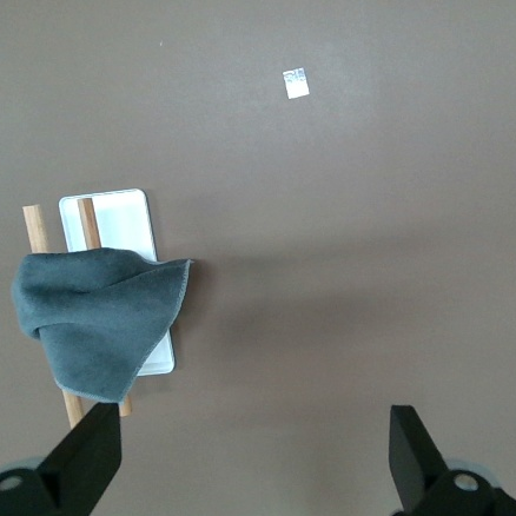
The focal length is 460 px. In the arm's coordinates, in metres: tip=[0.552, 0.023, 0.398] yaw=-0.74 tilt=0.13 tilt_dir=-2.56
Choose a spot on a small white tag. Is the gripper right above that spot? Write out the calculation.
Small white tag: at (296, 83)
Going straight down, the gripper lands at: (288, 221)
Error right in the image ≈ 0.012 m
Error up in the image ≈ 0.162 m
Image right, in the arm's axes = (cos(yaw), sin(yaw)) = (cos(-0.74), sin(-0.74)) = (0.738, -0.674)
Image up, in the arm's axes = (-sin(yaw), cos(yaw)) = (0.674, 0.738)
Move = error right × image right + error up × image up = 0.012 × (0.738, -0.674) + 0.162 × (0.674, 0.738) = (0.118, 0.111) m
Target = tip + move = (0.552, 0.023) + (0.118, 0.111) = (0.670, 0.134) m
Distance to move = √(0.118² + 0.111²) = 0.162 m
Lined up (within 0.02 m)? 0.162 ≥ 0.02, so no
